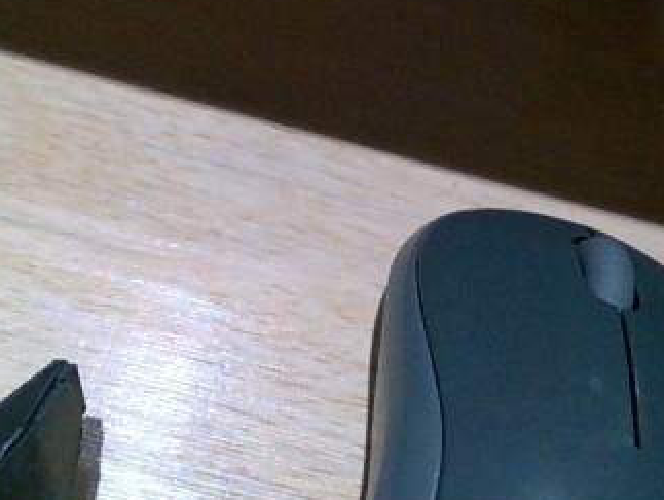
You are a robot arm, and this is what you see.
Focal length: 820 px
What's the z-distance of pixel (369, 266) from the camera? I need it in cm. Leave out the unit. 14.0
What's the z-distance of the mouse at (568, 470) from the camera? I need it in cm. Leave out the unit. 9.4
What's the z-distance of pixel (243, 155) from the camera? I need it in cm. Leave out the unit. 14.5
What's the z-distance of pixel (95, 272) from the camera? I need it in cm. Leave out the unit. 12.9
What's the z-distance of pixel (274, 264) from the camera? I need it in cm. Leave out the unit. 13.6
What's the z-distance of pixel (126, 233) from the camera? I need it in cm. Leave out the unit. 13.4
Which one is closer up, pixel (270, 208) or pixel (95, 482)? pixel (95, 482)
